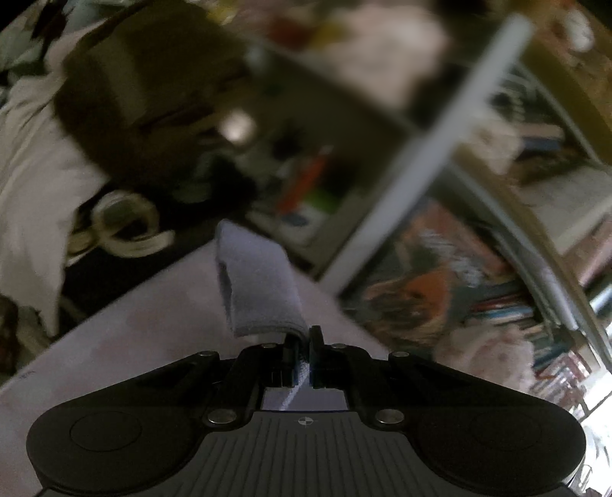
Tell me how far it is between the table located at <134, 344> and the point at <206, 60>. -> about 0.334 metres
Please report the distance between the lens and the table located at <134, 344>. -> about 0.212 metres
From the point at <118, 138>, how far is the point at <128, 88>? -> about 0.058 metres
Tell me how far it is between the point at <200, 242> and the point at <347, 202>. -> about 0.260 metres
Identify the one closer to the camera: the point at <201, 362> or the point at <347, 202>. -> the point at <201, 362>
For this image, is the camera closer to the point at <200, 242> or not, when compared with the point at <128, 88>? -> no
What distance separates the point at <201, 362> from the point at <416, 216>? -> about 0.392 metres
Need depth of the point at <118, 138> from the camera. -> about 0.240 metres
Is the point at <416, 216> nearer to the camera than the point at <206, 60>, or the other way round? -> the point at <206, 60>
